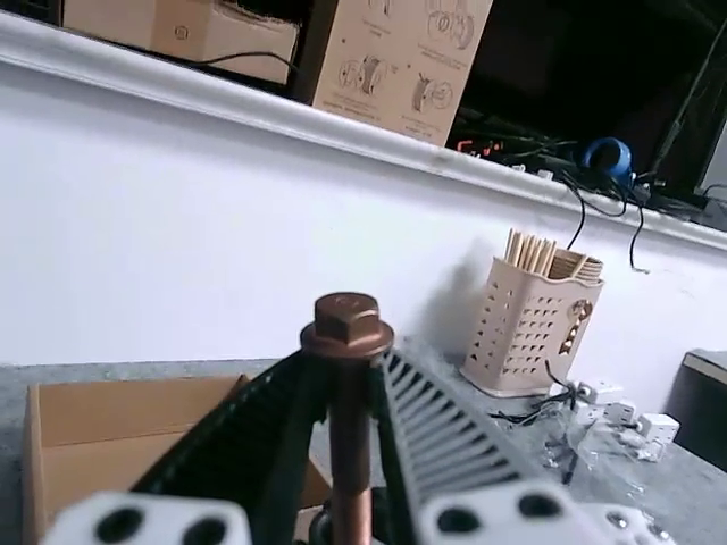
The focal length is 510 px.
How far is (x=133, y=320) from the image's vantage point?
472 millimetres

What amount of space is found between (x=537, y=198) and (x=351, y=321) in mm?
600

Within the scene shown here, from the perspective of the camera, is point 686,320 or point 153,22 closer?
point 153,22

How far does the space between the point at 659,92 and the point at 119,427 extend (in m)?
1.01

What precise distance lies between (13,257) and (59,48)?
16.6cm

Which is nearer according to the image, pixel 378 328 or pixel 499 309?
pixel 378 328

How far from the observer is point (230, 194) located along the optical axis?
476 mm

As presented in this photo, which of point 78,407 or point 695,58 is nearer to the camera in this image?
point 78,407

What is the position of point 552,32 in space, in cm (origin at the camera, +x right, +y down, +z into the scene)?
(28.0, -35.7, 76.3)

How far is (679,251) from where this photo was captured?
2.955ft

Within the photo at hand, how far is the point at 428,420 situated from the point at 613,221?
775 mm

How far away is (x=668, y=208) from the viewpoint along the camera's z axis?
2.782 feet

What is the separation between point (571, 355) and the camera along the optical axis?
66.8 cm

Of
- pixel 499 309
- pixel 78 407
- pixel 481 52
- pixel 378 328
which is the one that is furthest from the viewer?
pixel 481 52

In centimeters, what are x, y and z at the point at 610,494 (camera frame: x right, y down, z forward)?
(22.6, 20.3, 47.1)

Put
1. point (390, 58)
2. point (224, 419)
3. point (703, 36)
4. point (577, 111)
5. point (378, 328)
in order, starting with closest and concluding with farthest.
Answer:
point (224, 419), point (378, 328), point (390, 58), point (577, 111), point (703, 36)

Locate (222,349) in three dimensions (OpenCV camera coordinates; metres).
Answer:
(-0.146, 0.079, 0.530)

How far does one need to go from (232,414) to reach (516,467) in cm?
5.4

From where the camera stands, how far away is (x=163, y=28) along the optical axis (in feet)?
1.27

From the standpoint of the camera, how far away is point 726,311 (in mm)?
1077

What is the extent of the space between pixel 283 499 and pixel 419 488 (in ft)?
0.08

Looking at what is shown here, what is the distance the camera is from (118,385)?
1.167 ft

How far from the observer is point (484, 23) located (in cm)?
56.5
